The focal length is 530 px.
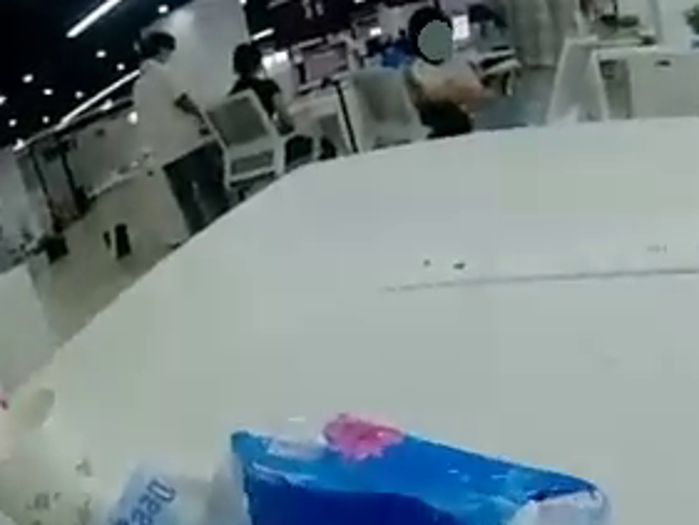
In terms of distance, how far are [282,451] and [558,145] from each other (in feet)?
2.130

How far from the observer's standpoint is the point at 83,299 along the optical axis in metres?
4.033

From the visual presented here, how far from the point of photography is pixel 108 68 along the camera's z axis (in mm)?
5762

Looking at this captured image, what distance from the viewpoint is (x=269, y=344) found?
0.400 meters

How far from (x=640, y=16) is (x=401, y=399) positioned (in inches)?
229.41

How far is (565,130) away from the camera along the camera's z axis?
0.792m

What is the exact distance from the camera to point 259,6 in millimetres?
5575

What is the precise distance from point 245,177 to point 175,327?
2668 mm

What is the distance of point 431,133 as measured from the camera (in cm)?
237.6

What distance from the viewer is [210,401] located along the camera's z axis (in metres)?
0.352

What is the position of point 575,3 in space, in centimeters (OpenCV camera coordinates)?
(98.4, -132.6, 220.6)

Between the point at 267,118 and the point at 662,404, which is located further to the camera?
the point at 267,118

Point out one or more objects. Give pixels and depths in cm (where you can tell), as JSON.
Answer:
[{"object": "blue plastic packet", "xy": [379, 518], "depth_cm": 13.7}, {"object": "paper cup", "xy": [38, 473]}]

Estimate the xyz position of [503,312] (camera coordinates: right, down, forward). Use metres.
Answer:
(0.101, 0.032, 0.333)

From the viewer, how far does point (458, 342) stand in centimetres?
31.6

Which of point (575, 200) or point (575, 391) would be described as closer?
point (575, 391)

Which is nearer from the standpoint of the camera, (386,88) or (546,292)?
(546,292)

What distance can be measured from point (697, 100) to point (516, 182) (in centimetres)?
262.3
